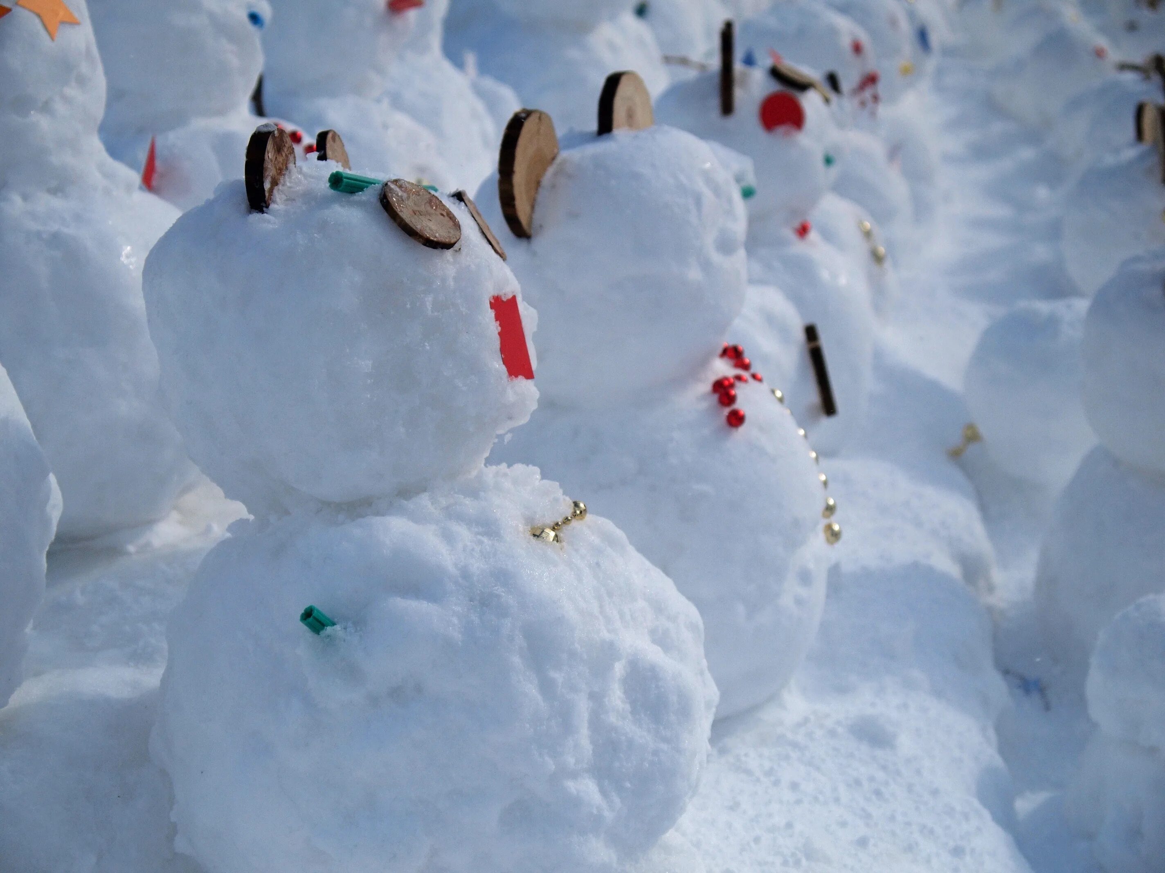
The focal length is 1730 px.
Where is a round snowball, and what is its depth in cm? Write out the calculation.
Location: (331, 347)
Edge pixels: (146, 287), (530, 406)
Size in the image = √((530 − 146)² + (406 − 287)²) = 402 px
Physical size ≈ 11.4 cm
Depth = focal length × physical size / size in the image = 1730 × 11.4 / 402 = 49.1 cm
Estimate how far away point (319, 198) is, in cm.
49.5
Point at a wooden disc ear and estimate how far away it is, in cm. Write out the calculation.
Location: (525, 166)
Edge pixels: (514, 234), (534, 110)
Size in the image = √((534 − 514)² + (234 − 110)²) = 126 px
Physical size ≈ 4.5 cm
Depth = focal length × physical size / size in the image = 1730 × 4.5 / 126 = 61.8 cm
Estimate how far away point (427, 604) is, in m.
0.483
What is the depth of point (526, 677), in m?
0.488
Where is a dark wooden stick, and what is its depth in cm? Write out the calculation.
Location: (820, 370)
Edge pixels: (808, 325), (831, 415)
Size in the image = √((831 − 808)² + (415 − 325)²) = 93 px
Physical size ≈ 4.7 cm
Depth = focal length × physical size / size in the image = 1730 × 4.7 / 93 = 87.4 cm
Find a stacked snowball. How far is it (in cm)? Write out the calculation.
Location: (664, 396)
Edge pixels: (580, 135), (771, 694)
Size in the image = √((771 − 580)² + (694 − 135)²) = 591 px
Physical size ≈ 22.1 cm
Depth = focal length × physical size / size in the image = 1730 × 22.1 / 591 = 64.7 cm
